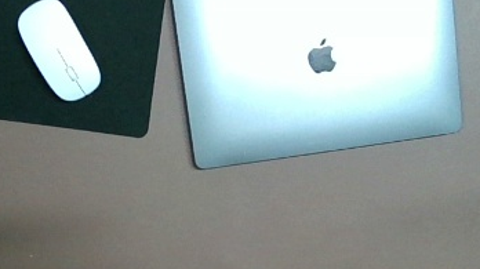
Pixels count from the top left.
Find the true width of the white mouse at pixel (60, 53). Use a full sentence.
The estimated width of the white mouse at pixel (60, 53) is 5.6cm.
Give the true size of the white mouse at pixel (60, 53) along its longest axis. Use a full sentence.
The true length of the white mouse at pixel (60, 53), not its pixel size, is 11.1cm.
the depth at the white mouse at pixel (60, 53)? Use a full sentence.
The distance between the lens and the white mouse at pixel (60, 53) is 56.8cm.
